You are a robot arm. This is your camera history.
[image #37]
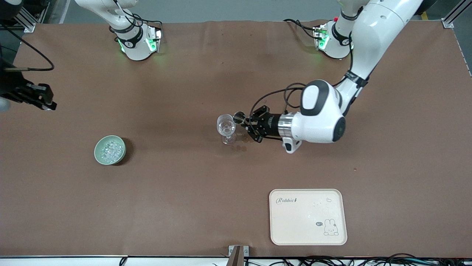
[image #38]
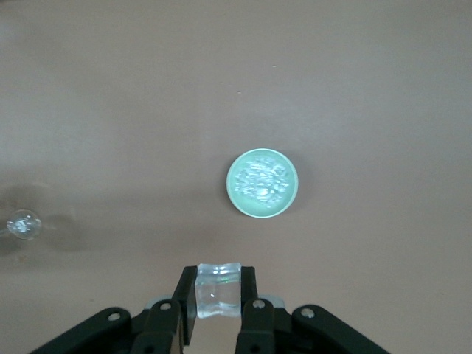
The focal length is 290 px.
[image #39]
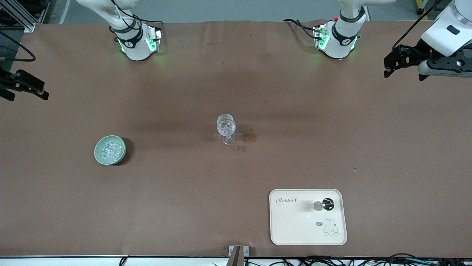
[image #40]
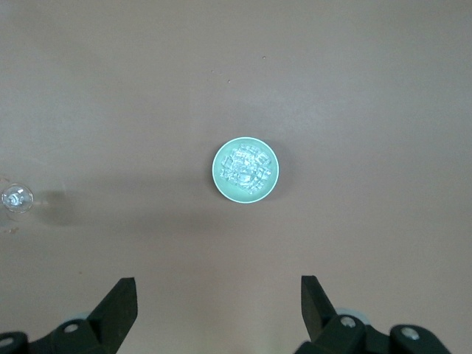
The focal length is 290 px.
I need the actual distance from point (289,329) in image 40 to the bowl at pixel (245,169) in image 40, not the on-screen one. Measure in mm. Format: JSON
{"estimate_mm": 405}

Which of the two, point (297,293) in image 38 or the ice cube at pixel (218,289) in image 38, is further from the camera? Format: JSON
{"estimate": "point (297,293) in image 38"}

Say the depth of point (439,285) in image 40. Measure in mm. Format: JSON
{"estimate_mm": 655}

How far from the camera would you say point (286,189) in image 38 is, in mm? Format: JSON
{"estimate_mm": 569}

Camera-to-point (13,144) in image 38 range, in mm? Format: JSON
{"estimate_mm": 605}

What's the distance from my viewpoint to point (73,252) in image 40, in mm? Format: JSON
{"estimate_mm": 665}

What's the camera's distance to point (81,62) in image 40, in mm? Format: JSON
{"estimate_mm": 603}

